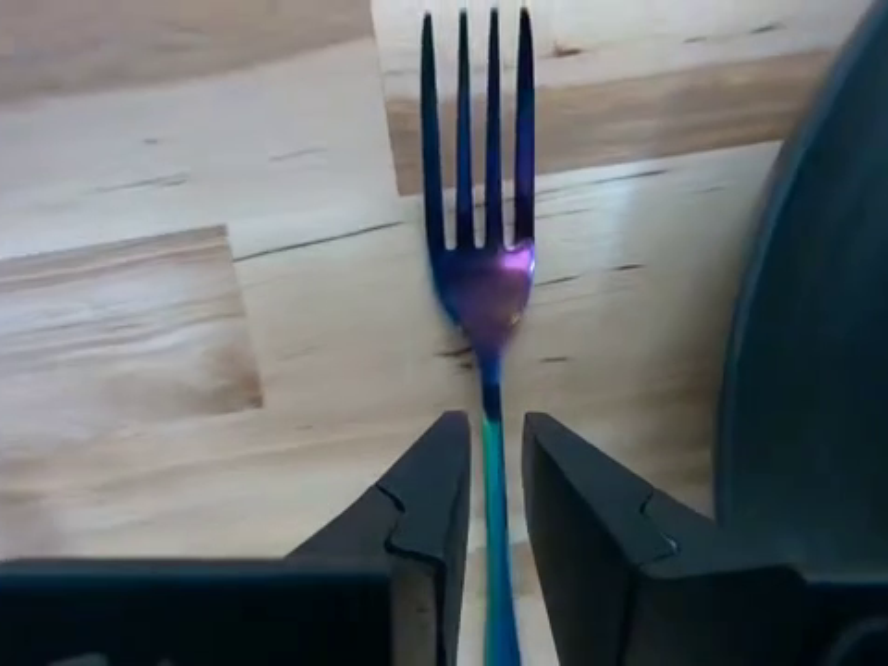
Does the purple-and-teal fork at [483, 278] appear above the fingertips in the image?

yes

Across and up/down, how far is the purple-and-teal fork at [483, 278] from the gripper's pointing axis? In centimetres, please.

left: 0.2; up: 2.1

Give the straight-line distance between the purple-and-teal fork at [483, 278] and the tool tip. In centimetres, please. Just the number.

4.4

